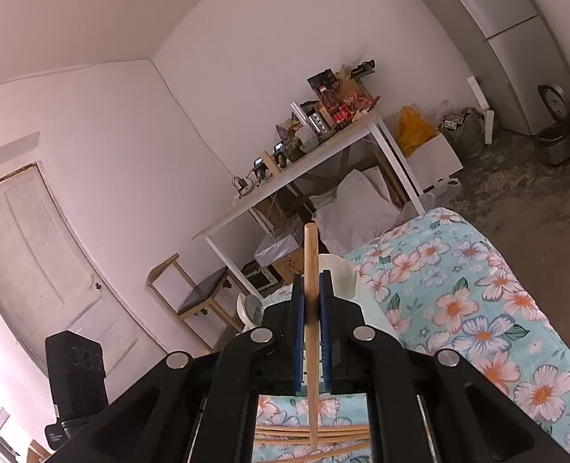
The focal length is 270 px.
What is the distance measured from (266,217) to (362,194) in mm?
853

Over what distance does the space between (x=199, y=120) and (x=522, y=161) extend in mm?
3008

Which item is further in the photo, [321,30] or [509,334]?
[321,30]

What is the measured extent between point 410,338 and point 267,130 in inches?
96.69

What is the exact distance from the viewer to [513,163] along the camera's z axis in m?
1.245

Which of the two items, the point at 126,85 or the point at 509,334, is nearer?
the point at 509,334

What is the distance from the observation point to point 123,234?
1808mm

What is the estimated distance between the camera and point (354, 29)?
1.787m

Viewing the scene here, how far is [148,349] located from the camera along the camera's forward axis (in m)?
1.741

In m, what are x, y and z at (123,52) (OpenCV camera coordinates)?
(-1.828, -1.886, 2.118)

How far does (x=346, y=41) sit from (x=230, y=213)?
1.749m

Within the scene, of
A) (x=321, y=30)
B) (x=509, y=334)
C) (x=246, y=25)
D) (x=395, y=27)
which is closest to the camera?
(x=509, y=334)

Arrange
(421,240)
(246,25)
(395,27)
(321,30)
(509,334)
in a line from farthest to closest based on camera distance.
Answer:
1. (246,25)
2. (321,30)
3. (395,27)
4. (421,240)
5. (509,334)

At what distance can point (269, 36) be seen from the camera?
2058 millimetres

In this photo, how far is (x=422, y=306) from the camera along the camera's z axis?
0.358 metres

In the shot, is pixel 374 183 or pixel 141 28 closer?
pixel 374 183

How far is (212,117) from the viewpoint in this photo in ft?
8.716

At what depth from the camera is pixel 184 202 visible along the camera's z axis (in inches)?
92.56

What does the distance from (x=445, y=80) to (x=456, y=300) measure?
7.231ft

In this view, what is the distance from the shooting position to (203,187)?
2.587 m

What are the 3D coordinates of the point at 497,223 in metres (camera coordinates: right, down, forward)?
(1.020, -0.024, 1.028)

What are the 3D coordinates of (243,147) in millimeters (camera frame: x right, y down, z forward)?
(-440, -850, 2692)

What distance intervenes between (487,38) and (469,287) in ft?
5.913
